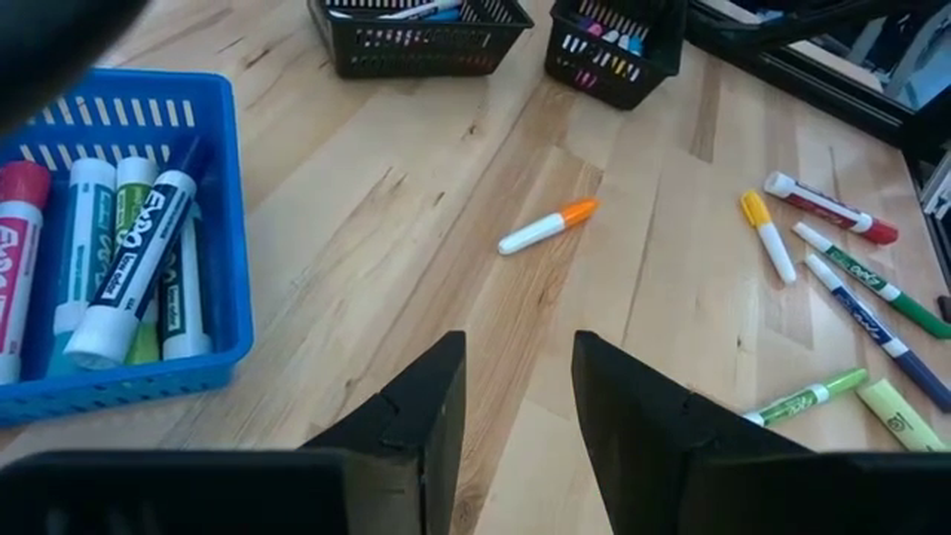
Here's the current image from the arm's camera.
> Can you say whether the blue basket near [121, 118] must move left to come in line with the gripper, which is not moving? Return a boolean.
False
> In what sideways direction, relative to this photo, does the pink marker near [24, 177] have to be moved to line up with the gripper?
Right
